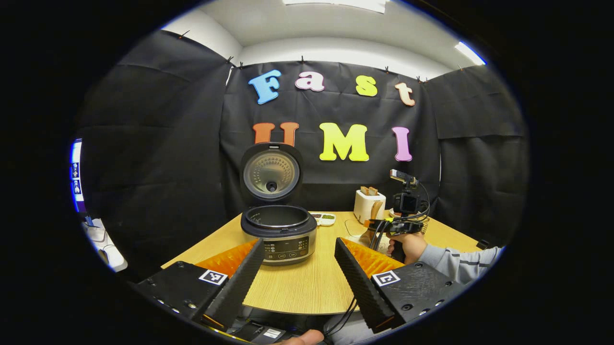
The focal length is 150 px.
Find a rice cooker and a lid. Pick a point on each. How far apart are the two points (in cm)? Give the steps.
Rice cooker: pixel (289, 242), depth: about 35.7 cm
Lid: pixel (271, 176), depth: about 53.6 cm
Difference in the image plane: about 20.6 cm
Depth difference = 53.6 - 35.7 = 17.9 cm
Total distance = sqrt(difference in the image plane^2 + depth difference^2) = sqrt(20.6^2 + 17.9^2) = 27.3 cm
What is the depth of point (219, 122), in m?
0.923
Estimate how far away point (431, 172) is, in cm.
82.6
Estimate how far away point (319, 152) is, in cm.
98.2
